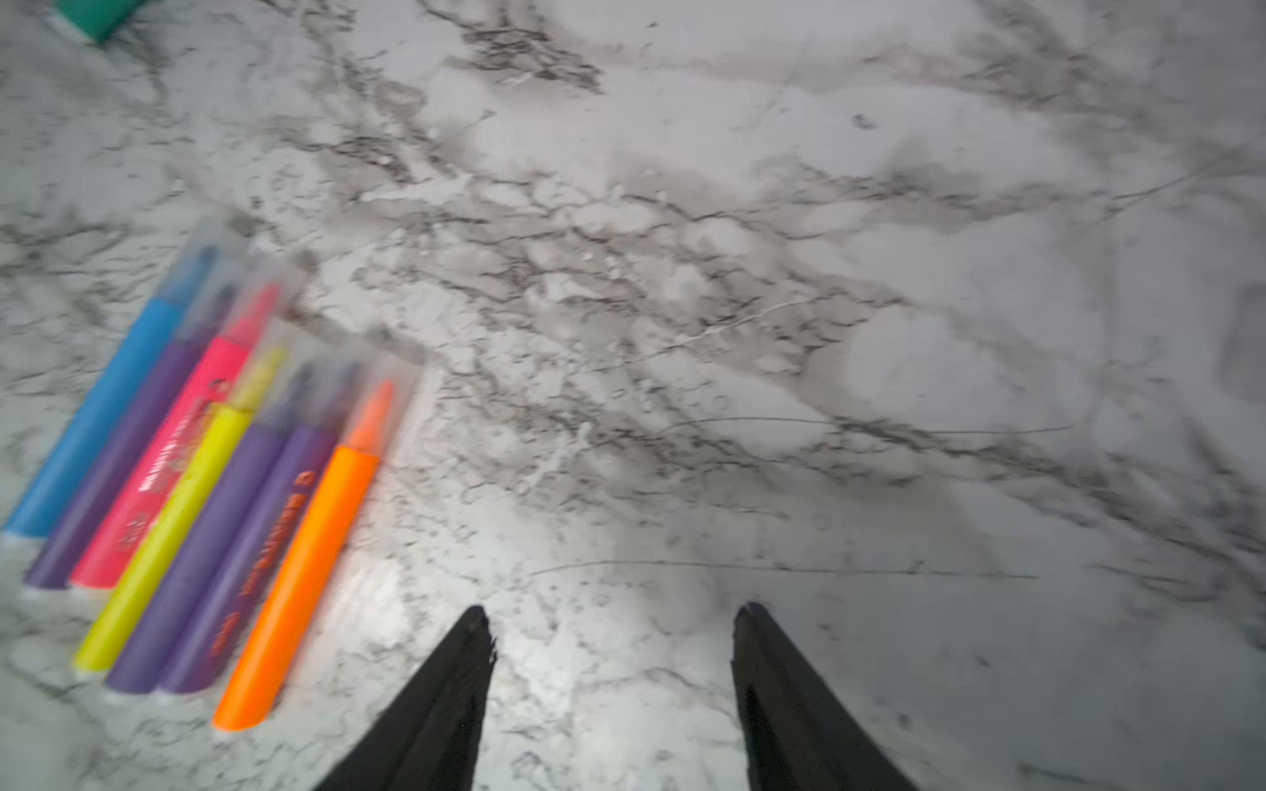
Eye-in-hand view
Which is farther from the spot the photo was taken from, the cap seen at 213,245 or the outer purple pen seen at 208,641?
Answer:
I think the cap.
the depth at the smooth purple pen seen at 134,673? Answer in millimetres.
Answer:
Estimated at 152 mm.
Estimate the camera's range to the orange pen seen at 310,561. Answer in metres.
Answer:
Maybe 0.158 m.
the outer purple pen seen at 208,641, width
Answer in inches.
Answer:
I'd estimate 0.6 in.
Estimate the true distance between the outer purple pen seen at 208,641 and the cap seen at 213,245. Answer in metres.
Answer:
Just about 0.142 m.
